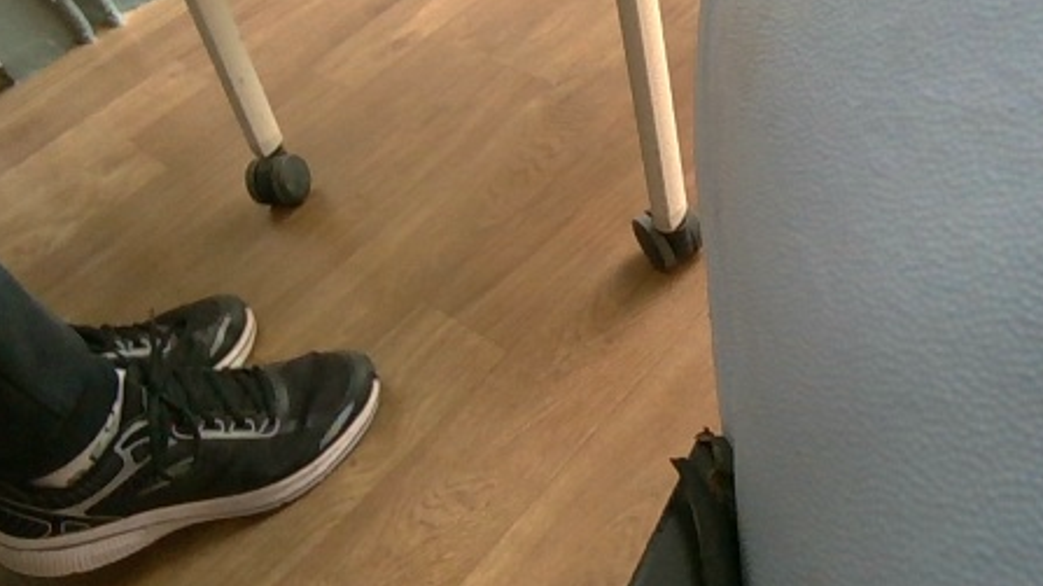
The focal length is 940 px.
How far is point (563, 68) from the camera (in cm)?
97.1
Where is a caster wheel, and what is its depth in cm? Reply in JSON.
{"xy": [281, 173], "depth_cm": 86.1}
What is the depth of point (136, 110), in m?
1.115
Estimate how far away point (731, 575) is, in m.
0.068
